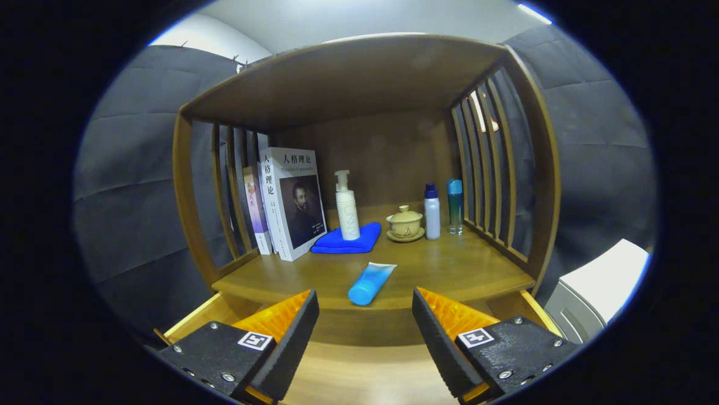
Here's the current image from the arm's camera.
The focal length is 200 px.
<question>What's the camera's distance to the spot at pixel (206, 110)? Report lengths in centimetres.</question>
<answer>26.2 cm.</answer>
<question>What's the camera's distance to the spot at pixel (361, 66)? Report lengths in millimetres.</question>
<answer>241 mm.</answer>
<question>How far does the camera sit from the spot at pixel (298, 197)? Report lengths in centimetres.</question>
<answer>44.1 cm.</answer>
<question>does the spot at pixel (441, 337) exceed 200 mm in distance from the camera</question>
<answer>No.</answer>
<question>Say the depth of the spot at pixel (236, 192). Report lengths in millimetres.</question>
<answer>393 mm.</answer>
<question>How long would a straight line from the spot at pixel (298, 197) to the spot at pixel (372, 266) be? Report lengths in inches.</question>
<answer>9.5 in.</answer>
